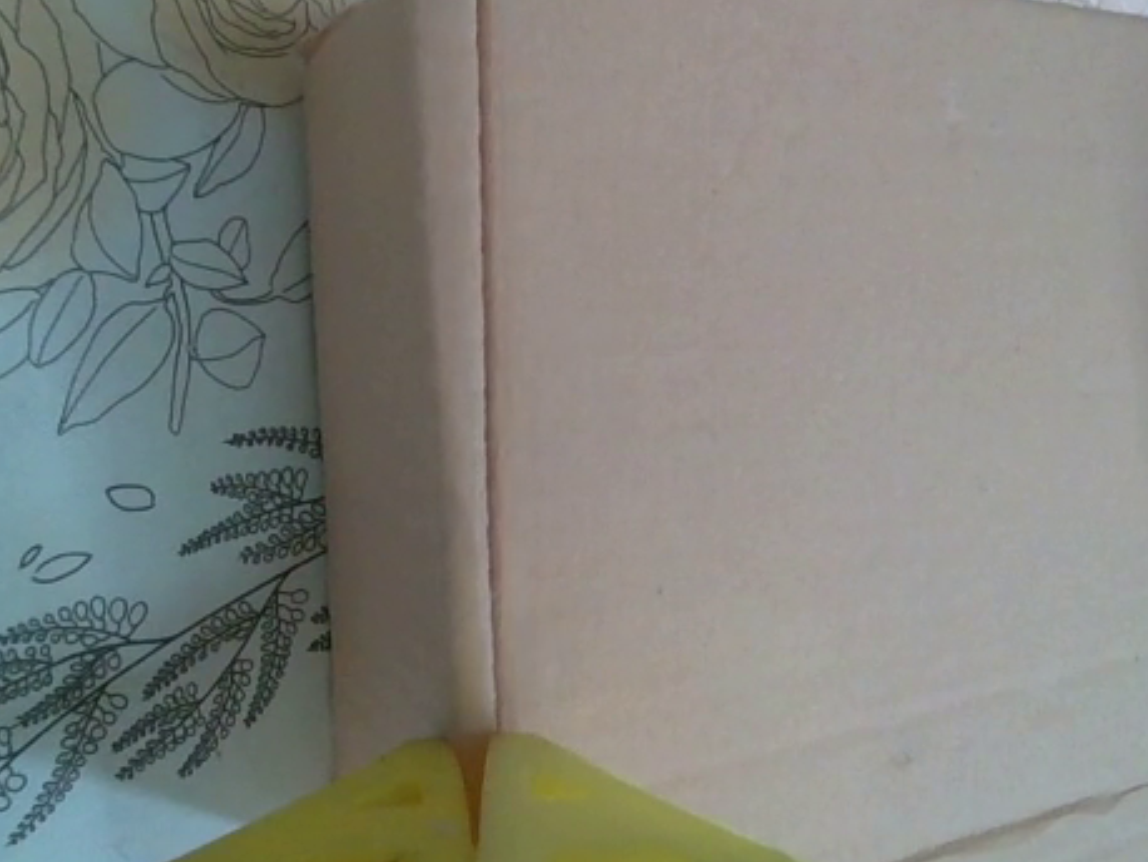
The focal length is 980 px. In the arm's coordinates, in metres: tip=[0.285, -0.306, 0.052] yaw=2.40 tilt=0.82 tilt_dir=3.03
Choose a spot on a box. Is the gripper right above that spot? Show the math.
Box: at (788, 314)
Spot straight below the gripper: (284, 711)
Error right in the picture ≈ 0.047 m
Error up in the picture ≈ 0.048 m
Picture right, in the arm's axes = (cos(yaw), sin(yaw)) = (cos(2.40), sin(2.40)) = (-0.737, 0.675)
Picture up, in the arm's axes = (-sin(yaw), cos(yaw)) = (-0.675, -0.737)
Move = error right × picture right + error up × picture up = 0.047 × (-0.737, 0.675) + 0.048 × (-0.675, -0.737) = (-0.067, -0.004) m
Target = tip + move = (0.285, -0.306) + (-0.067, -0.004) = (0.218, -0.310) m
Length of the move = √((-0.067)² + (-0.004)²) = 0.067 m
Lined up (within 0.02 m)? 0.067 ≥ 0.02, so no
